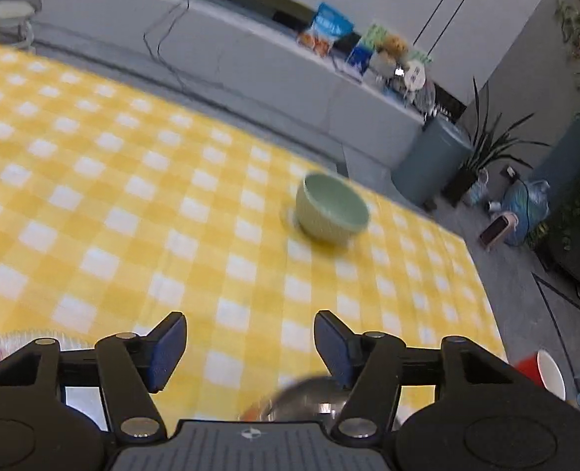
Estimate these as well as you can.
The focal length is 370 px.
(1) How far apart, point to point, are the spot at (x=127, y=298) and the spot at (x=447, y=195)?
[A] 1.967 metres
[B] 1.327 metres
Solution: [A]
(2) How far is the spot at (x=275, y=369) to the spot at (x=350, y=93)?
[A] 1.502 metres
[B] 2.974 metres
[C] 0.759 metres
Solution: [A]
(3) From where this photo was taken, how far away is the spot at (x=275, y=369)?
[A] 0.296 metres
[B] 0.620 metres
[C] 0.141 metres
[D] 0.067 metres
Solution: [A]
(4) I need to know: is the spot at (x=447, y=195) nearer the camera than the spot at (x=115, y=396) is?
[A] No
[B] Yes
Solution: [A]
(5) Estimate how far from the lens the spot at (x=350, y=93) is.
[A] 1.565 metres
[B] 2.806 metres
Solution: [A]
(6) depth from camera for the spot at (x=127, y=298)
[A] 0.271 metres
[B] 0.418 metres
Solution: [A]
